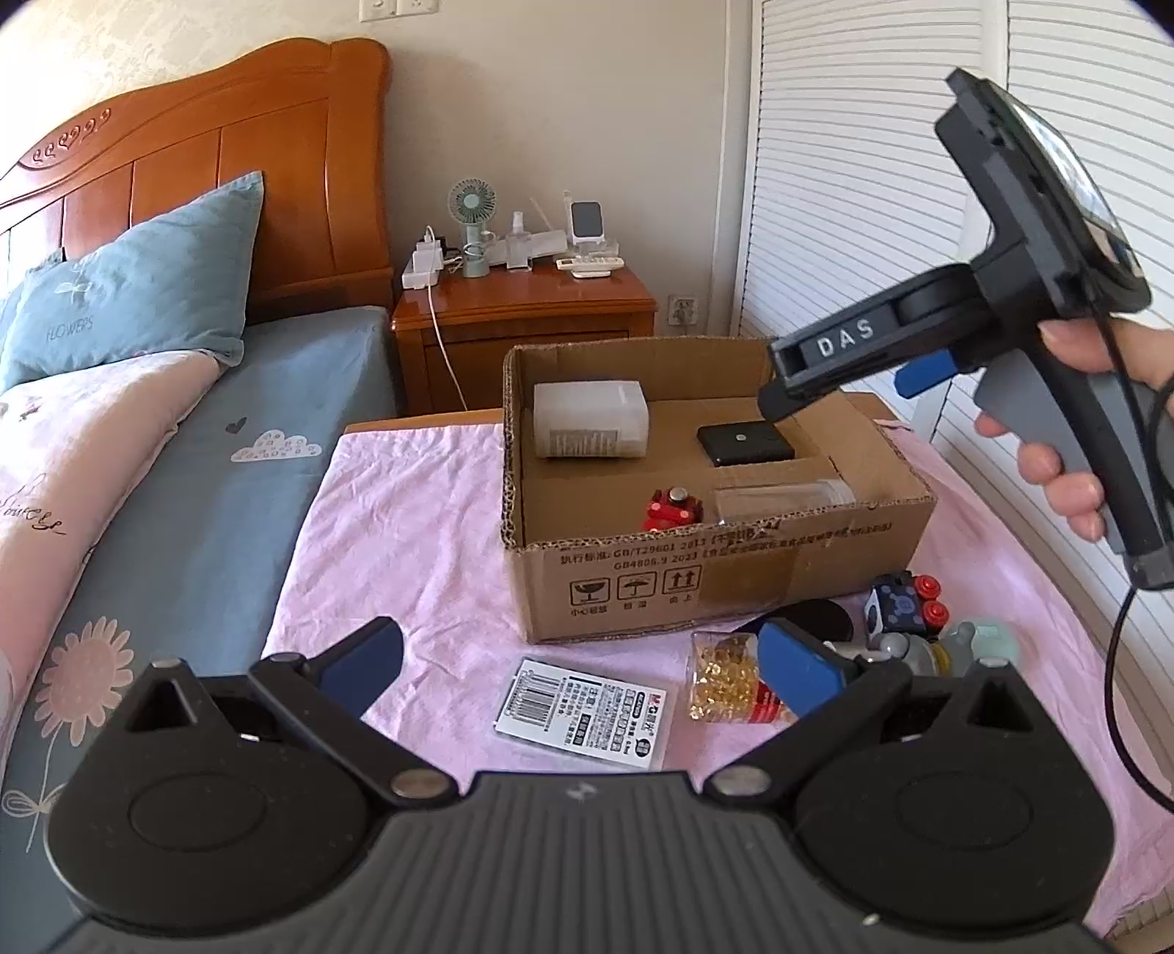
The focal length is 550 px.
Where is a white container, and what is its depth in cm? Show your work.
Location: (591, 420)
Opposite edges: (532, 419), (649, 419)
Size in the image = 649 - 532 = 117 px
Real size ≈ 8.4 cm
Distance from the camera = focal length * real size / size in the image = 550 * 8.4 / 117 = 39.5 cm
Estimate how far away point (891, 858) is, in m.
0.041
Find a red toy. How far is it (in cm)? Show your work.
Location: (672, 508)
Opposite edges: (645, 512), (701, 505)
Size in the image = sqrt((701 - 645)^2 + (512 - 505)^2) = 56 px
Real size ≈ 3.1 cm
Distance from the camera = focal length * real size / size in the image = 550 * 3.1 / 56 = 30.4 cm
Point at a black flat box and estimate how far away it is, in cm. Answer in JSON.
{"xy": [745, 445], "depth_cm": 40.9}
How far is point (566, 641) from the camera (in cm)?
29.6
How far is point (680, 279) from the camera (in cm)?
131.4
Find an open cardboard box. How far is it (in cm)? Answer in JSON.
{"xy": [734, 580], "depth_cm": 28.2}
